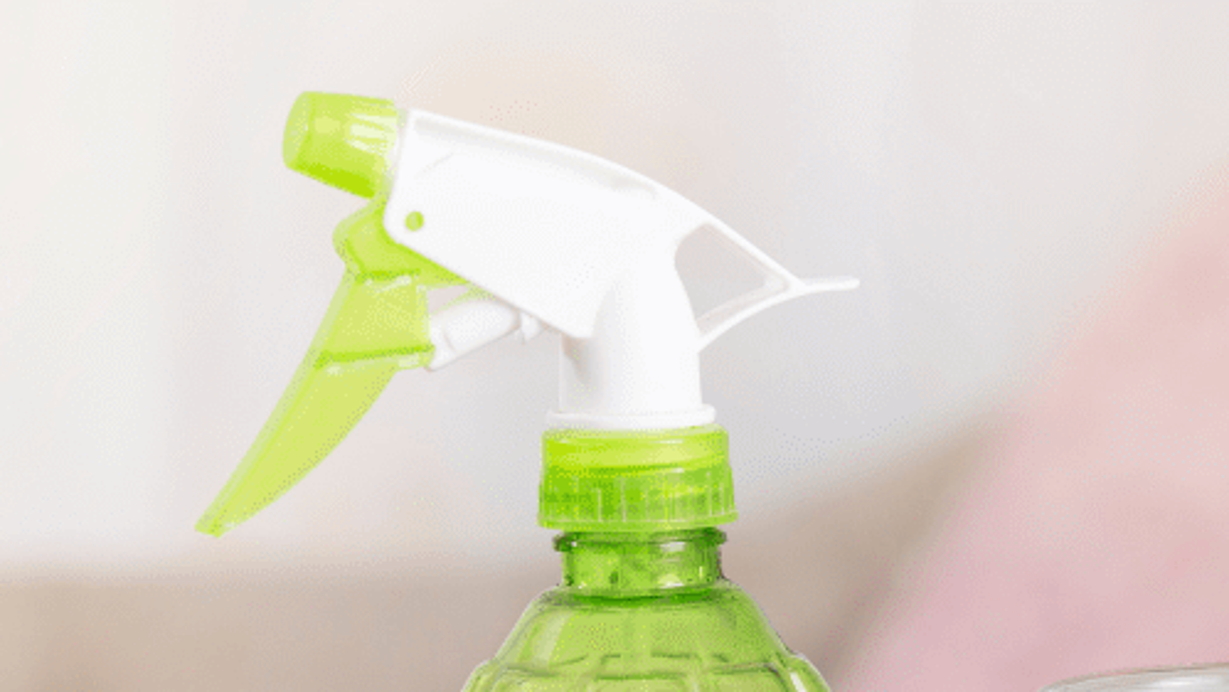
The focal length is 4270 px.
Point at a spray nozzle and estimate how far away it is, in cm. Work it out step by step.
Location: (496, 281)
Edge pixels: (284, 158), (846, 289)
Apparent span = sqrt((846 - 284)^2 + (289 - 158)^2) = 577 px
True span: about 11.1 cm
Distance = focal length * true span / apparent span = 4270 * 11.1 / 577 = 82.1 cm
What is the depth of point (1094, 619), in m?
1.47
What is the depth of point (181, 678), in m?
1.73
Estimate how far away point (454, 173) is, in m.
0.81
